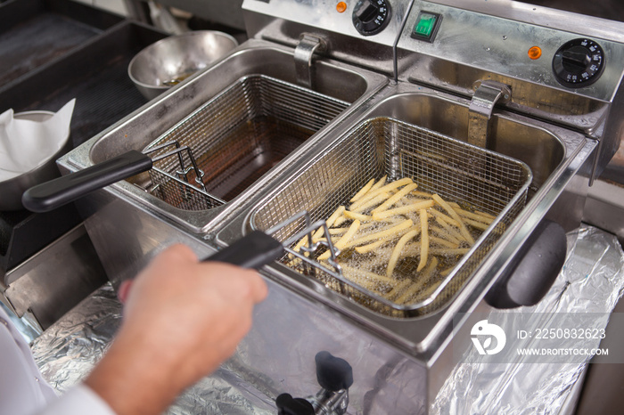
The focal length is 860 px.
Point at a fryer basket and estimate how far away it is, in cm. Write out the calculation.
Pixel: (399, 162)
Endpoints: (252, 210), (528, 186)
Size in the image = sqrt((528 - 252)**2 + (210 - 186)**2) = 277 px
Real size ~ 25.0 cm
Depth = focal length * real size / size in the image = 860 * 25.0 / 277 = 77.6 cm
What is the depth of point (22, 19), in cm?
118.2
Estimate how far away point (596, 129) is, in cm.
72.6
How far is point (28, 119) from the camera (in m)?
0.89
